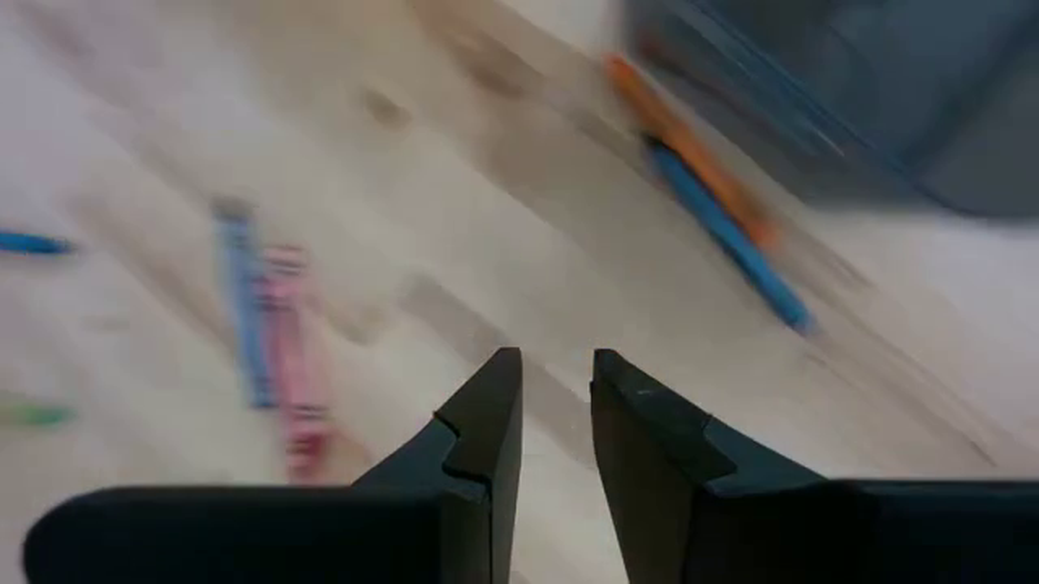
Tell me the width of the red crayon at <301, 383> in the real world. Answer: 2.0 cm
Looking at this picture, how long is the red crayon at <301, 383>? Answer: 9.7 cm
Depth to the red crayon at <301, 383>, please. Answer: 21.9 cm
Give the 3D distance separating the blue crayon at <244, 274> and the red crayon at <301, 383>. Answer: 5.3 cm
